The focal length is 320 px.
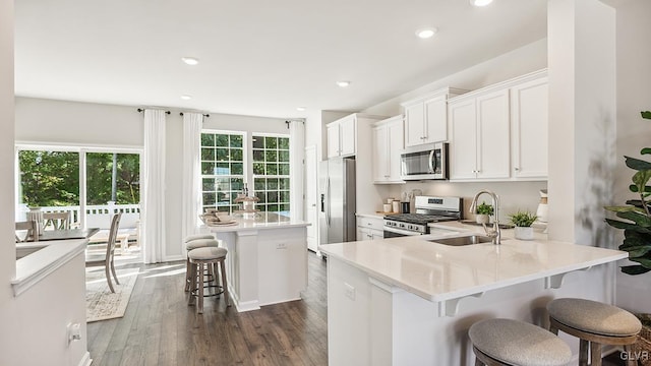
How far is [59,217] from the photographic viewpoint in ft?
13.8

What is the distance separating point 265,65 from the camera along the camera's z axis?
3650 millimetres

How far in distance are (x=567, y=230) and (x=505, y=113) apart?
1.29 metres

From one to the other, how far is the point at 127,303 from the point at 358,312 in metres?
3.19

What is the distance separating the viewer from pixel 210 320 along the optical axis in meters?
3.16

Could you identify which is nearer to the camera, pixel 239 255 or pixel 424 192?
pixel 239 255

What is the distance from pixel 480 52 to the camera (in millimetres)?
3322

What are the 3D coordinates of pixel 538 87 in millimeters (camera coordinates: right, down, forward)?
(1855, -828, 2754)

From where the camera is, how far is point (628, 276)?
239 cm

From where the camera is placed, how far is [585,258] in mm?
1740

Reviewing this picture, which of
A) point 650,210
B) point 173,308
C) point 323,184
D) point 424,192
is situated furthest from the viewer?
point 323,184

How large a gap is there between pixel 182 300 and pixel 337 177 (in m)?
2.80

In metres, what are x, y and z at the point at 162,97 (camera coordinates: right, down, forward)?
(-2.54, -1.34, 4.92)

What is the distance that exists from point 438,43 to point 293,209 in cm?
450

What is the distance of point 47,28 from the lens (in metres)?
2.73

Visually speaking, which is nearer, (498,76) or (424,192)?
(498,76)

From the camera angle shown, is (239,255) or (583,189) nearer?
(583,189)

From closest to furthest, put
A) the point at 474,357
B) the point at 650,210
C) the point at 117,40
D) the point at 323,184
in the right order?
1. the point at 474,357
2. the point at 650,210
3. the point at 117,40
4. the point at 323,184

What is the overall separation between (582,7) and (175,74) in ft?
13.2

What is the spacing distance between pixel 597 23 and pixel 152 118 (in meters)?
5.93

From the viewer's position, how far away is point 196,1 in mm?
2346

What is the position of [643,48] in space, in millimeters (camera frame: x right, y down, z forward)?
(2391, -1014, 2379)

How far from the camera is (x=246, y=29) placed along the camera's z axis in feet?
9.16
